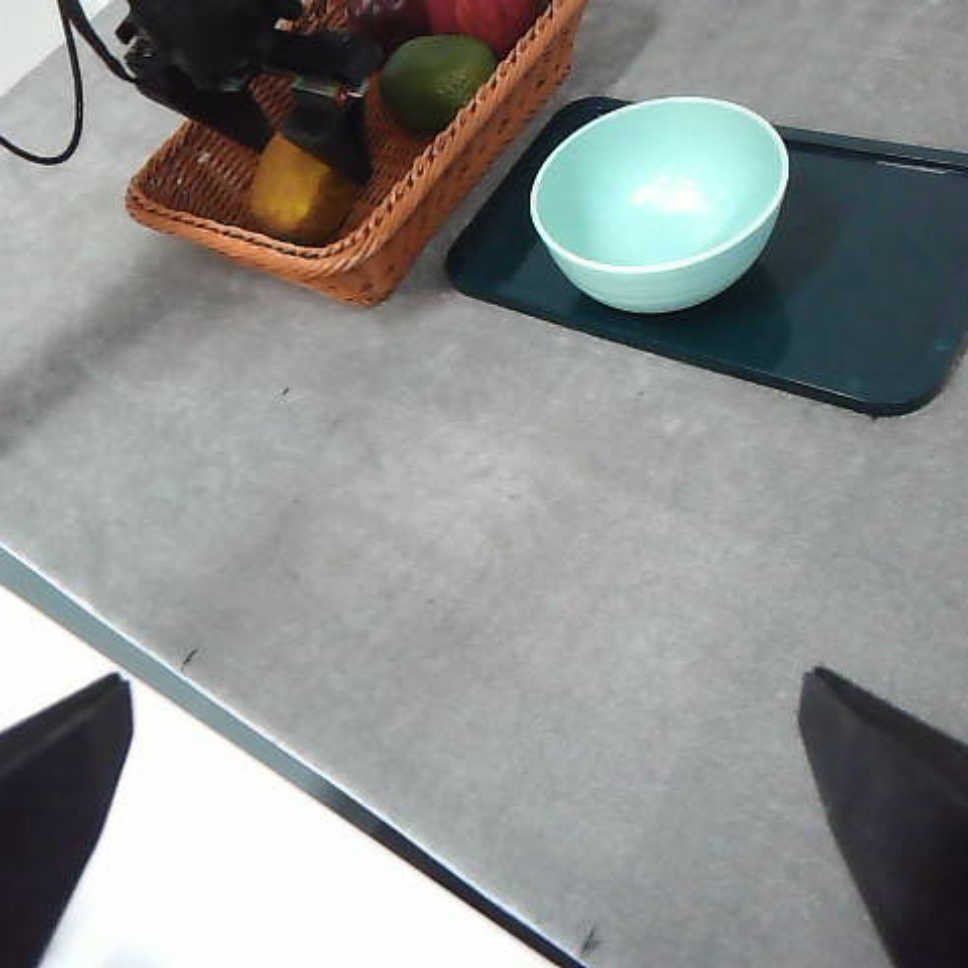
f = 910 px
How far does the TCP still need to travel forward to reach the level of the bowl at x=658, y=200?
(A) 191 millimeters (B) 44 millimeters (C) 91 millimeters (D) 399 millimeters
D
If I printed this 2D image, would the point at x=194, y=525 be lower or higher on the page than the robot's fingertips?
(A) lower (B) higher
B
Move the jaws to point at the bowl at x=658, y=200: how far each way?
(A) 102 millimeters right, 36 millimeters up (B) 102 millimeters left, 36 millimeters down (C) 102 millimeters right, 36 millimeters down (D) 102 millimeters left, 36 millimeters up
A
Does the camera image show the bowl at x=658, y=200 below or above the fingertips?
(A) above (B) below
A
